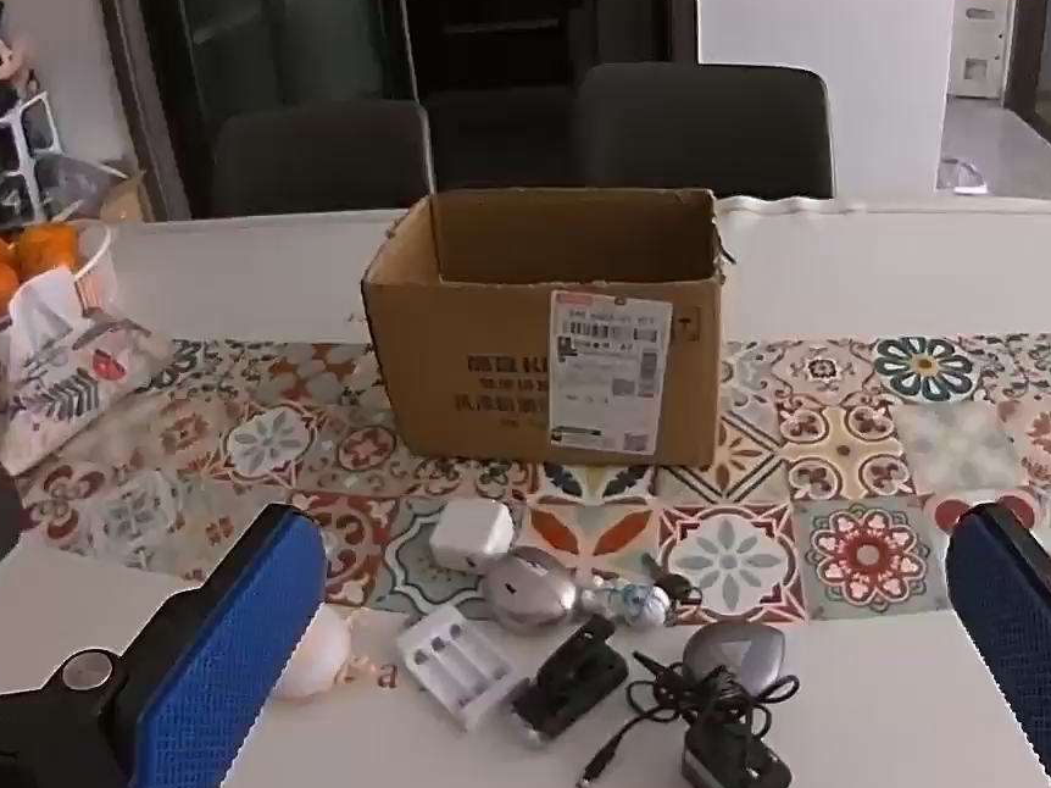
If the white charger cube at <471, 531> and the open cardboard box at <545, 343> were each laid flat in a case, which would need the shorter case, the open cardboard box at <545, 343> or the white charger cube at <471, 531>?
Options: the open cardboard box | the white charger cube
-> the white charger cube
If a slot were cut just big enough for the white charger cube at <471, 531> to pass through lying flat, could the open cardboard box at <545, 343> also pass through it?
Options: no | yes
-> no
